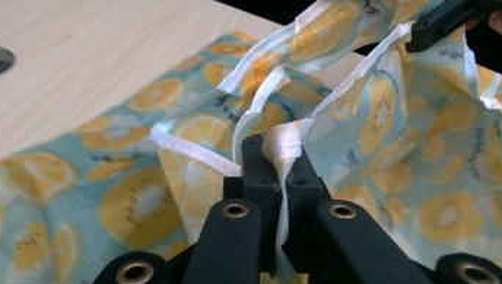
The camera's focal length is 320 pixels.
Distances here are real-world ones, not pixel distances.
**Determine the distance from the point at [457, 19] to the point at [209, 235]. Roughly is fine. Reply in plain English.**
It comes to 9 inches.

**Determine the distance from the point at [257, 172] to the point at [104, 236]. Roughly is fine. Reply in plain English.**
It comes to 5 inches.

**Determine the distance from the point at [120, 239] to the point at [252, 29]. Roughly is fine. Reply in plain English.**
It comes to 13 inches.

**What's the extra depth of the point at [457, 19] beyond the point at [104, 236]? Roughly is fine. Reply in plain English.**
My estimate is 1 inch.

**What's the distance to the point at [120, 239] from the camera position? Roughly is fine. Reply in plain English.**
It's 7 inches away.

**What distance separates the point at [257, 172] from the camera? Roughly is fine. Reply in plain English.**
Maybe 4 inches.

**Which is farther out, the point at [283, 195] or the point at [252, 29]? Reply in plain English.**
The point at [252, 29] is more distant.

